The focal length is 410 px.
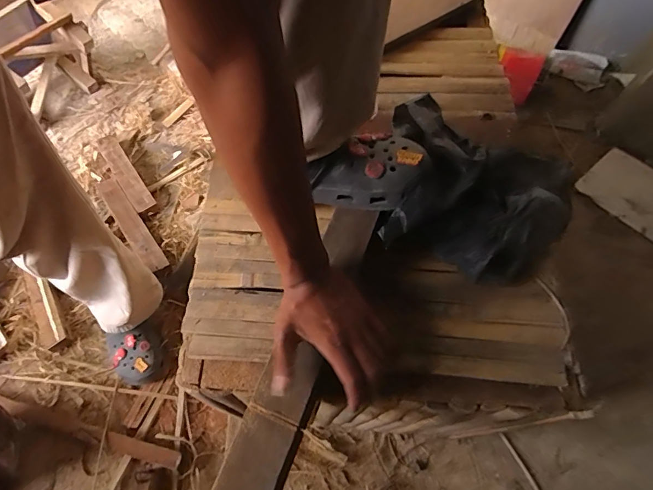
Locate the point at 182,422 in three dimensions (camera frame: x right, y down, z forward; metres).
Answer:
(-0.295, 0.363, 0.804)

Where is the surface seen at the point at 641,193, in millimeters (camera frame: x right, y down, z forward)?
(854, -142, 1201)

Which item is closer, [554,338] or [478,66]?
[554,338]

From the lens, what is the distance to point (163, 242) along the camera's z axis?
99.7 centimetres

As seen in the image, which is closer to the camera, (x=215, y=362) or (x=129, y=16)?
(x=215, y=362)

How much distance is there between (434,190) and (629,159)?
1051 mm

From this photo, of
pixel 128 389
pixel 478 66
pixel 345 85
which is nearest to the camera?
pixel 345 85

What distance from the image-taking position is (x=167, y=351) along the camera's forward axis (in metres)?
0.86

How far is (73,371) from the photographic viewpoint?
2.764 feet

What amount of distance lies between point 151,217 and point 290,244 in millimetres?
796

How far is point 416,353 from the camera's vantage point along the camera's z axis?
0.50 m

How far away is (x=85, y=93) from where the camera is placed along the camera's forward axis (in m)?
1.33

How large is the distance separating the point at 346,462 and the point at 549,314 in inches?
19.56

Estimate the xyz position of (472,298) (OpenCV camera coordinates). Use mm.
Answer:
(173, 64, 507)

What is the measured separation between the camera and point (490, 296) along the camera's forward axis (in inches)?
20.00

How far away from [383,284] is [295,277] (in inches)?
6.21

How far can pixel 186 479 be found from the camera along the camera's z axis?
2.512 feet

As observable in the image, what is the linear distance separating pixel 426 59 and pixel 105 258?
2.102 feet

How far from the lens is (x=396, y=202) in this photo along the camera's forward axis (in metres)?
0.50

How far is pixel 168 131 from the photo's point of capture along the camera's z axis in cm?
124.0

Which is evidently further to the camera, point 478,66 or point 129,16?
point 129,16

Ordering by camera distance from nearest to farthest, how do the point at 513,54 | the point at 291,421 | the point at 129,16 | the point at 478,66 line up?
the point at 291,421, the point at 478,66, the point at 513,54, the point at 129,16

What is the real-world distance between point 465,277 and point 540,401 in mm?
158
